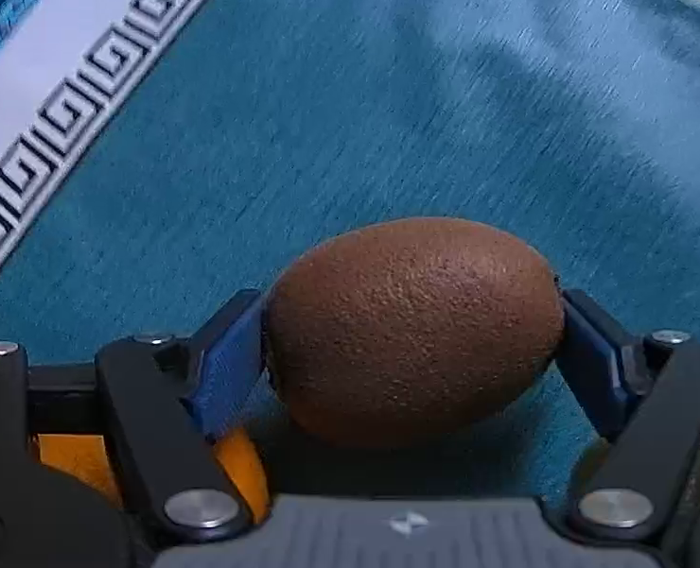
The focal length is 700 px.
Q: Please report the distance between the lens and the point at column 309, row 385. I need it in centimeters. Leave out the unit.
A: 13
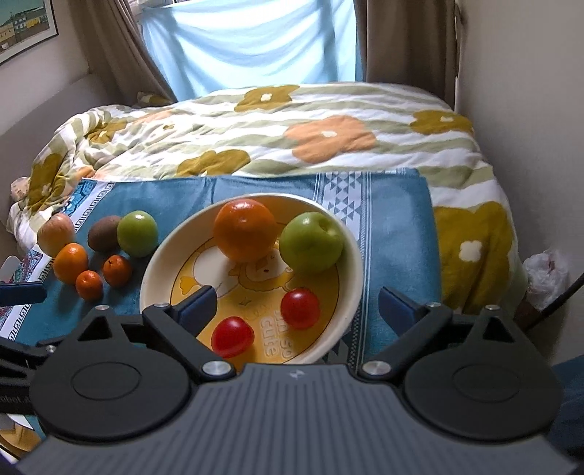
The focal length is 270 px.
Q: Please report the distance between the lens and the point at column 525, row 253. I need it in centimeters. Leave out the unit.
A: 62
